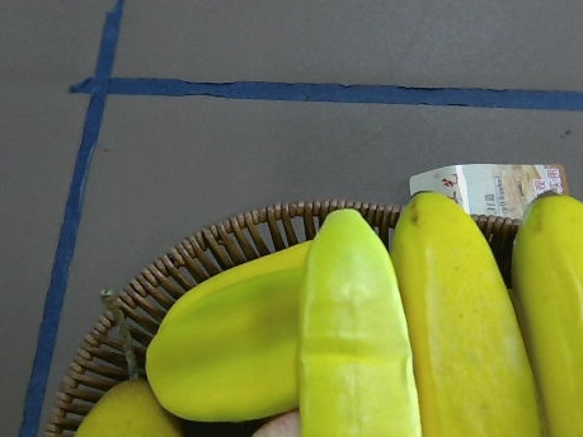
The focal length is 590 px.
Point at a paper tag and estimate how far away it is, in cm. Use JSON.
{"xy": [489, 189], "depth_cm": 27.5}
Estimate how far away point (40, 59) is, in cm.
32.9
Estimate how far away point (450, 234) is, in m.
0.195
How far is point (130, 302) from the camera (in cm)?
24.7
